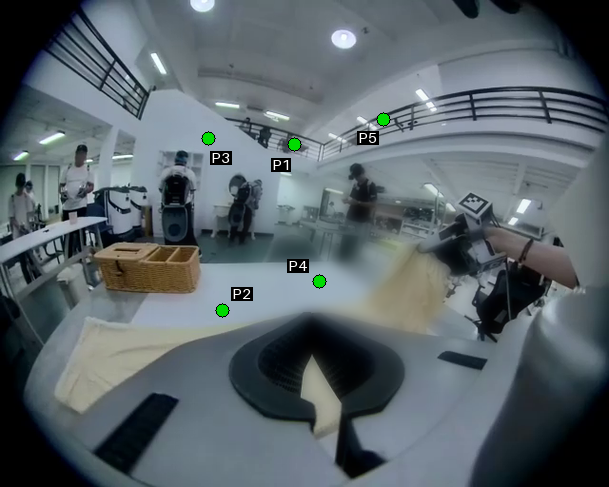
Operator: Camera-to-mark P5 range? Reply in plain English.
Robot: Mark P5 is at a depth of 3.02 m.
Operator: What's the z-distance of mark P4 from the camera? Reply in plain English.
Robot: Mark P4 lies at roughly 0.53 m from the camera.
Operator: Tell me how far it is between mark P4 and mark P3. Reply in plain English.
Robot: Taking depth into account, mark P4 and mark P3 are 4.00 m apart.
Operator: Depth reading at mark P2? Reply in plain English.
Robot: The distance from the camera to mark P2 is 0.29 m.
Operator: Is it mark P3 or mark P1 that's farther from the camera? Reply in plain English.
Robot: Of mark P3 and mark P1, the camera is farther from mark P1.
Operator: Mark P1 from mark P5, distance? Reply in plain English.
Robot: The 3D distance between mark P1 and mark P5 comes to 3.20 m.
